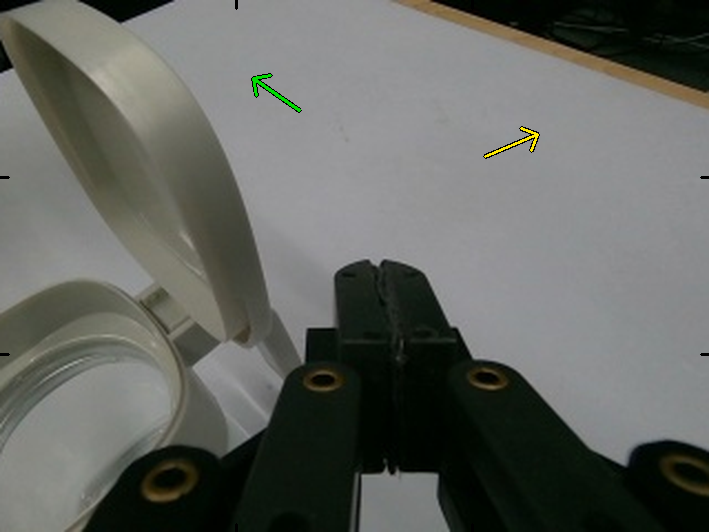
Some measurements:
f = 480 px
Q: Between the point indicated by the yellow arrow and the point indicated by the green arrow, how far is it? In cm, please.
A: Around 22.9cm
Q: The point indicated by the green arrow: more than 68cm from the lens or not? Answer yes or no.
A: No
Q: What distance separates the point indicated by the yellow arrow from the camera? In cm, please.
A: Around 33.8cm
